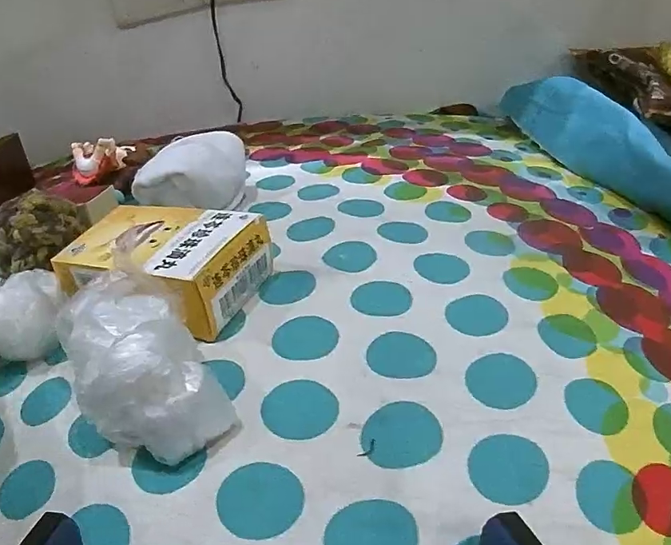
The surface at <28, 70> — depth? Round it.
The camera is 40 cm from the surface at <28, 70>.
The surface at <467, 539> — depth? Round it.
The camera is 11 cm from the surface at <467, 539>.
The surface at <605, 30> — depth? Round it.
The camera is 36 cm from the surface at <605, 30>.
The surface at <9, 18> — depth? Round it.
The camera is 37 cm from the surface at <9, 18>.
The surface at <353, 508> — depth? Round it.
The camera is 12 cm from the surface at <353, 508>.
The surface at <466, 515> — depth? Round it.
The camera is 12 cm from the surface at <466, 515>.
